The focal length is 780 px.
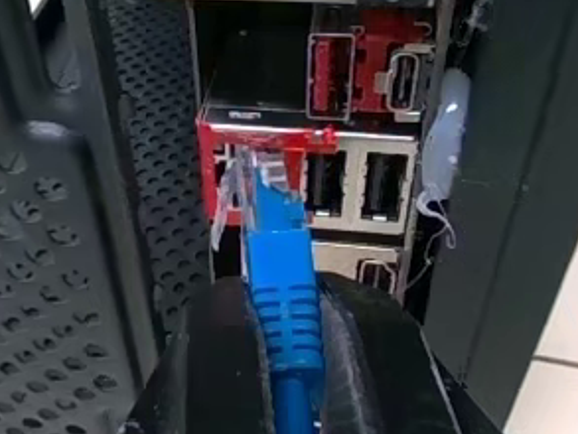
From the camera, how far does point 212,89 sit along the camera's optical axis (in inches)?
4.78

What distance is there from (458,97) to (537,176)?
17 mm

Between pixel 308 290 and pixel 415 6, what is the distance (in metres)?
0.038

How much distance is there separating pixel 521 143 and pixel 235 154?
0.042 metres

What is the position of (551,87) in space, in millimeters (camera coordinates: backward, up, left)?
(-109, 17, -35)

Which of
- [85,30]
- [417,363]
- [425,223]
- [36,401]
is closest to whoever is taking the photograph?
[417,363]

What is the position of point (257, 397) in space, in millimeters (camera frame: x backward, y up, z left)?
(-68, -16, 3)

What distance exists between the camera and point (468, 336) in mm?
144

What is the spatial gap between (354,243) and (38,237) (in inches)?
2.13

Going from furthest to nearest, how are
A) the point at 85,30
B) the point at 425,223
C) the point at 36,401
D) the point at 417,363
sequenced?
the point at 36,401 > the point at 425,223 > the point at 85,30 > the point at 417,363

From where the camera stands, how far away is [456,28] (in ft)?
0.345

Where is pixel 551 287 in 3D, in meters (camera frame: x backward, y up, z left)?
(-0.134, -0.012, -0.043)

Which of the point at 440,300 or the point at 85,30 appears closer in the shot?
the point at 85,30

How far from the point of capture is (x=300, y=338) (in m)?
0.087

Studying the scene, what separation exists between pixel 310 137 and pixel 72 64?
37mm

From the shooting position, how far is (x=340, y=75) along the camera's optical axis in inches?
4.50

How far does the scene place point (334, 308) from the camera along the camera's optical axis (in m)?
0.083

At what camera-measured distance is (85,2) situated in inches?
3.99

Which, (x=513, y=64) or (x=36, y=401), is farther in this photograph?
(x=36, y=401)

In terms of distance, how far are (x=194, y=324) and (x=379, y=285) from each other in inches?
2.63

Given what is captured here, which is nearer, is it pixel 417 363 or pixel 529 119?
pixel 417 363

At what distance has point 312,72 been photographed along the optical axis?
0.113 m

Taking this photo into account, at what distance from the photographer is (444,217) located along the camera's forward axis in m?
0.126
